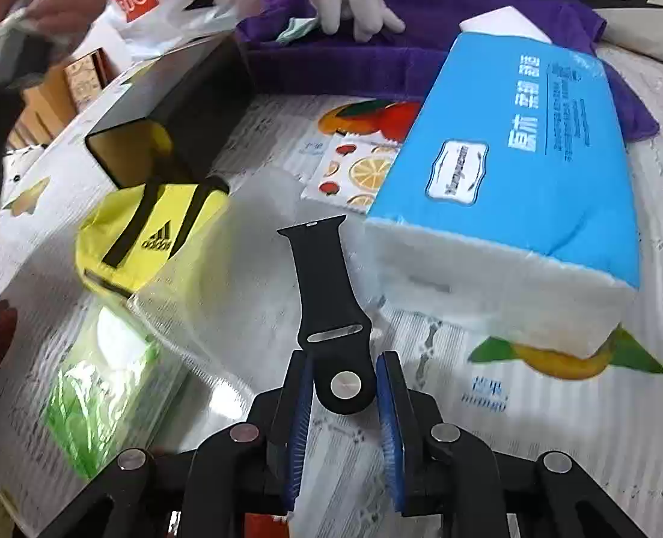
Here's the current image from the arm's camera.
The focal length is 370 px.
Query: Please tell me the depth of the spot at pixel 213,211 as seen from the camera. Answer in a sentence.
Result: From the look of it, the spot at pixel 213,211 is 17.0 centimeters from the camera.
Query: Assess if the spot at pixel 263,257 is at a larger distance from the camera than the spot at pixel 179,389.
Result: yes
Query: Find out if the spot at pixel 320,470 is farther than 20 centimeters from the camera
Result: no
